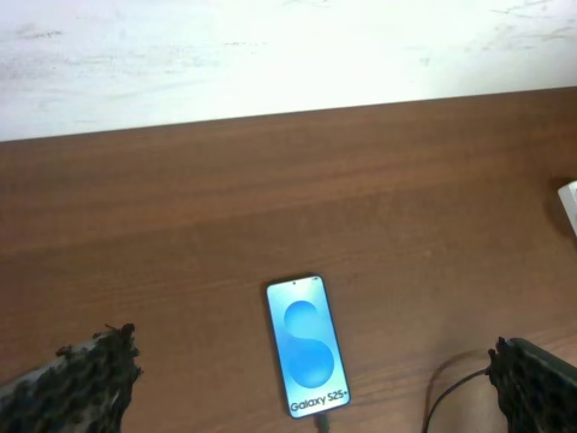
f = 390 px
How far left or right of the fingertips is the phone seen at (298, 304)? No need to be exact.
Roughly 1 in to the left for the phone seen at (298, 304).

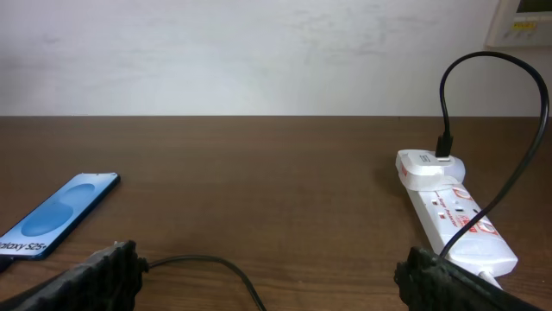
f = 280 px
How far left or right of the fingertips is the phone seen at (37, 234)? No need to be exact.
Roughly 11 in to the left for the phone seen at (37, 234).

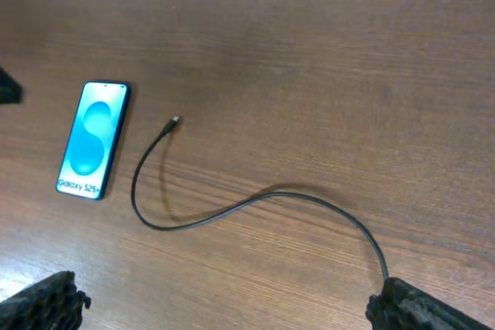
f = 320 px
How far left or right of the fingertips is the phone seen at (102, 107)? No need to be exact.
Roughly 7 in to the left for the phone seen at (102, 107).

